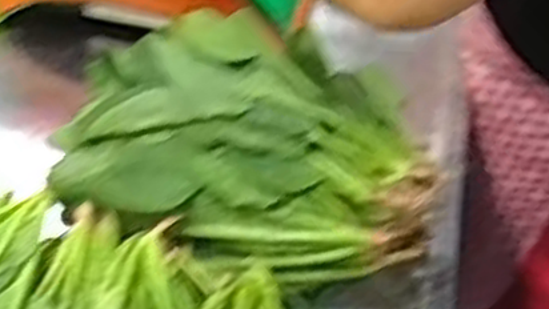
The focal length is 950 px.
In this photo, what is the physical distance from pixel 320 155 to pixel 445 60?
0.844ft

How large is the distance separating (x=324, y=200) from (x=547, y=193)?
11.11 inches

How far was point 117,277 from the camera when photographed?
612 millimetres

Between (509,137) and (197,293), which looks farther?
(509,137)

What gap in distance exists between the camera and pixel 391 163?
0.67 metres

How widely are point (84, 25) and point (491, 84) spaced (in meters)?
0.38

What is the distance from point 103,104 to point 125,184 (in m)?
0.06

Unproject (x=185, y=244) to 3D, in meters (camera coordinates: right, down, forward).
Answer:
(-0.063, 0.064, 0.675)

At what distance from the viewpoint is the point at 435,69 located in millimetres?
886

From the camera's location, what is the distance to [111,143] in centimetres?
66.5

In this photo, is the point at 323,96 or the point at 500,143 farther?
the point at 500,143

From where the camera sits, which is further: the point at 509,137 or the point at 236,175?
the point at 509,137

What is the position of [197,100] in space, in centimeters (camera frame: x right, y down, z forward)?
(-5.4, -3.8, 66.8)

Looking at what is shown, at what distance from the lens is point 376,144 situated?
66.6 cm

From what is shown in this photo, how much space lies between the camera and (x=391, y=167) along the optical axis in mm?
665

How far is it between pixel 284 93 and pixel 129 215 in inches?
5.46

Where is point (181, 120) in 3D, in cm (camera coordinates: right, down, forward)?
(-6.6, -2.4, 66.9)

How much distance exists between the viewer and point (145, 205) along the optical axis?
0.66 m

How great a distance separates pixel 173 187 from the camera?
26.01 inches

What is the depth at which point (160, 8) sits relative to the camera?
2.708 ft

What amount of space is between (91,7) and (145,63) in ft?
0.65
